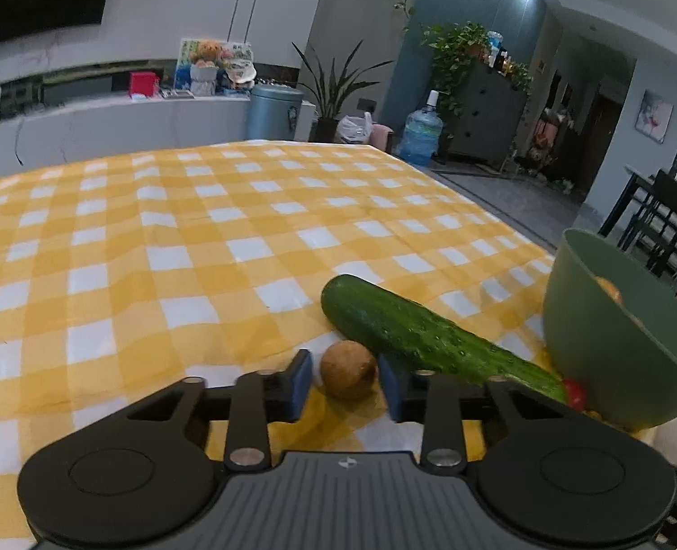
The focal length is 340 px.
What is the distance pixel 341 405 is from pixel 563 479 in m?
0.122

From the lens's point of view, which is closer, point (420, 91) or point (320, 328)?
point (320, 328)

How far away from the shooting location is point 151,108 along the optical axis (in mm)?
1173

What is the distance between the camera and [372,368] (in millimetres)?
157

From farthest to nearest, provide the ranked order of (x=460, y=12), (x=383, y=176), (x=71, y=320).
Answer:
(x=460, y=12), (x=383, y=176), (x=71, y=320)

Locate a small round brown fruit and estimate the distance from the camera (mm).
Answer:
(348, 369), 152 mm

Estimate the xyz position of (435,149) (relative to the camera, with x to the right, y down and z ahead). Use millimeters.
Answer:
(708, -932, 2300)

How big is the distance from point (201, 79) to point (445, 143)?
6.357 ft

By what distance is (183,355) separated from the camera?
0.490 feet

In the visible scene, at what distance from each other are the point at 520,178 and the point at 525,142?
0.972 m

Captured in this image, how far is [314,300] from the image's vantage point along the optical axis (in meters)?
0.218

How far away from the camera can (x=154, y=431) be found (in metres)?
0.064

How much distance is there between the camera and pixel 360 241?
0.296 metres

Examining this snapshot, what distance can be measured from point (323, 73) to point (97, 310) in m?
1.937

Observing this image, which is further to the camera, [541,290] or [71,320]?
[541,290]

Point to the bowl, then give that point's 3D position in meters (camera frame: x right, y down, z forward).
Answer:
(616, 357), at (0.166, 0.049, 0.147)

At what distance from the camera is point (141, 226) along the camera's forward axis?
23.7 cm

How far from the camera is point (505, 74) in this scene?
103.80 inches

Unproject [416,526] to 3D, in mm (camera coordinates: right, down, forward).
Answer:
(13, 42, 44)
